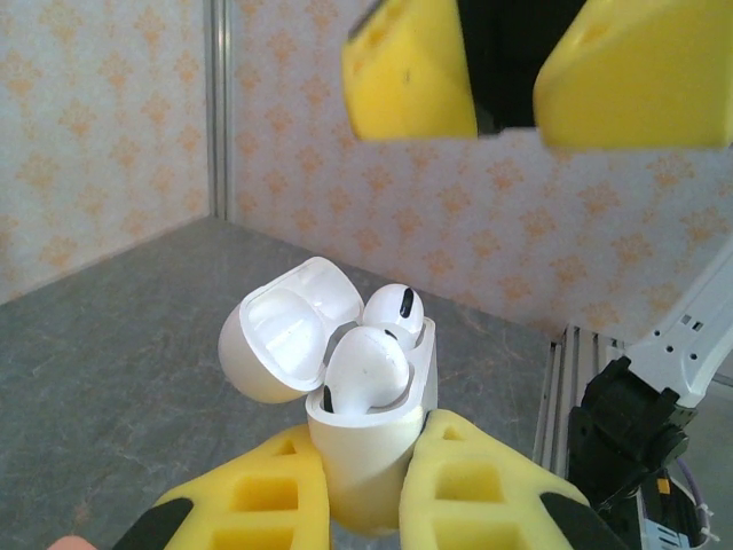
In camera coordinates, the spot at (428,291) has a depth of 34 in.
Of the spot at (515,166) and the spot at (351,492), the one farther from the camera is the spot at (515,166).
The spot at (289,408) is at a depth of 21 in.
Given the spot at (546,140) and the spot at (403,511), the farther one from the lens is the spot at (546,140).
The camera sees the spot at (637,20) at a depth of 3 in.
